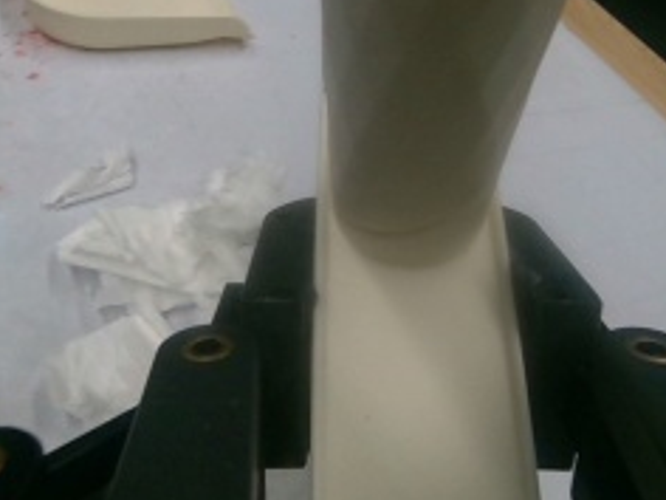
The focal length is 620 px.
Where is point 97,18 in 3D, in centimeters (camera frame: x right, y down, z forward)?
(-10.5, -10.4, 27.3)

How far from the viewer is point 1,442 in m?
0.06

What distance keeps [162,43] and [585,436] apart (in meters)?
0.28

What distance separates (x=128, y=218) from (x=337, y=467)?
17.6cm

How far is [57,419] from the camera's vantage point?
0.18 m

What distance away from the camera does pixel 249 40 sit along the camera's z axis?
0.32 m

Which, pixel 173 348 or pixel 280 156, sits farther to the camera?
pixel 280 156

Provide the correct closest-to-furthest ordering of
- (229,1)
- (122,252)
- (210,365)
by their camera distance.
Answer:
(210,365) → (122,252) → (229,1)

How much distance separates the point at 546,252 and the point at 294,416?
0.143ft

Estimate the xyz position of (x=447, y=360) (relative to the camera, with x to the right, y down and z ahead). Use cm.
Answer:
(1.5, 1.5, 8.1)

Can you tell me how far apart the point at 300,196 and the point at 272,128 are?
43mm

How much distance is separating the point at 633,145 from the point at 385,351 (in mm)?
310

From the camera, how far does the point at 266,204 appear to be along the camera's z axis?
0.811 feet

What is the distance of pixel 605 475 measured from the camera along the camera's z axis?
0.07 meters

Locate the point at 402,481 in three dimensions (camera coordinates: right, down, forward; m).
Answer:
(0.008, 0.027, 0.072)

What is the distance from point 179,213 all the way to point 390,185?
6.38 inches

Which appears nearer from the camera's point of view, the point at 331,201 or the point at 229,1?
the point at 331,201

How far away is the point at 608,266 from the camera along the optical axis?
26.9 cm

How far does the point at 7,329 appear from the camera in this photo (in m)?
0.19

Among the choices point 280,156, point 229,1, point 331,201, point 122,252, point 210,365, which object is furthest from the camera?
point 229,1

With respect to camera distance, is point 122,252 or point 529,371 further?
point 122,252

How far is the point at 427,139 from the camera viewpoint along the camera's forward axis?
0.08 meters

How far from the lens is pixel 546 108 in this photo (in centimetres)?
34.1
